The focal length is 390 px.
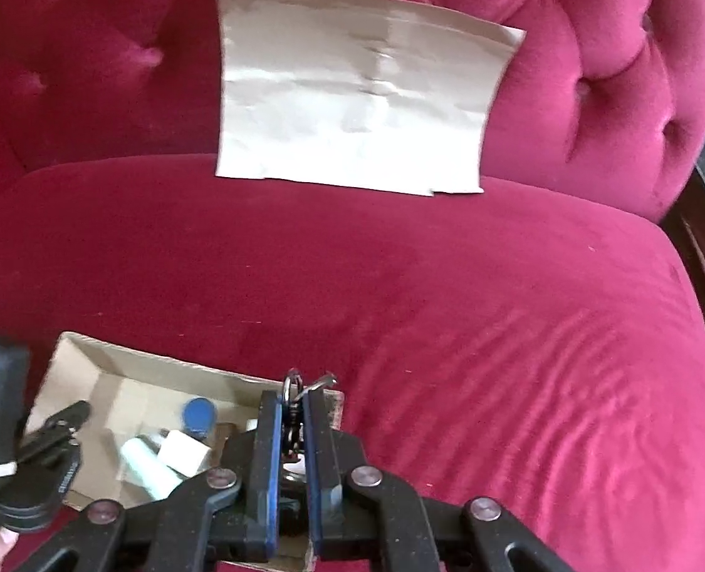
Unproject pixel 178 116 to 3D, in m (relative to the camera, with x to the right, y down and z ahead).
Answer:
(-0.207, -0.214, 0.409)

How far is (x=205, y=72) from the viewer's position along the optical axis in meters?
0.370

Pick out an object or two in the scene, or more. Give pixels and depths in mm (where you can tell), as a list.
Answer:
- metal key ring (296, 380)
- box (100, 419): 252 mm

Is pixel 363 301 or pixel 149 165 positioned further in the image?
pixel 149 165

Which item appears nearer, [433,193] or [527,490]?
[527,490]

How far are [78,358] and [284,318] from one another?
17.8 centimetres

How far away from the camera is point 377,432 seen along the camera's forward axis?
28.3 centimetres

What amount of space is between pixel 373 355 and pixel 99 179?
0.399 meters

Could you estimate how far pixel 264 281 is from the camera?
1.122 ft

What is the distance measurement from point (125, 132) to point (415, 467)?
1.677ft

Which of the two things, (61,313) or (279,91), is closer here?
(61,313)

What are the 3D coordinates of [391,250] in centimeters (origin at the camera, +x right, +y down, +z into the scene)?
(3.9, -3.5, 37.6)

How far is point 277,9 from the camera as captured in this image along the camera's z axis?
30.0 centimetres

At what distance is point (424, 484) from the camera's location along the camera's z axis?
0.867 ft

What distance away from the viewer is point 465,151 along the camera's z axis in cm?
43.3

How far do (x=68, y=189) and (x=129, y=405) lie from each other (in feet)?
1.056

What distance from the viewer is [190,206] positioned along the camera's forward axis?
385mm

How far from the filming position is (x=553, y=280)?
14.91 inches
